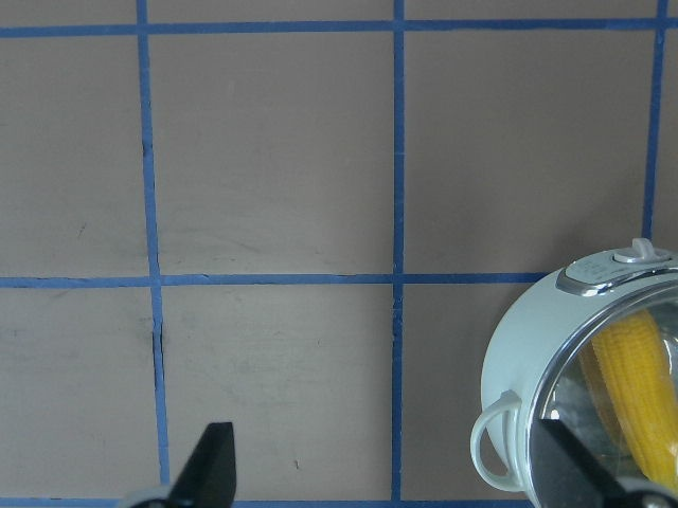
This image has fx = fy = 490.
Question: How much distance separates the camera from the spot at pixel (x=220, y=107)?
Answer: about 46.8 cm

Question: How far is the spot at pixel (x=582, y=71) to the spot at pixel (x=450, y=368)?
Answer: about 31.2 cm

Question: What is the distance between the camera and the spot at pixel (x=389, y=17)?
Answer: about 45.7 cm

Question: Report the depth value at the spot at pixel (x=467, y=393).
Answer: about 49.5 cm

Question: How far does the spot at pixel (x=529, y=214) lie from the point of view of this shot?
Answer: about 47.5 cm

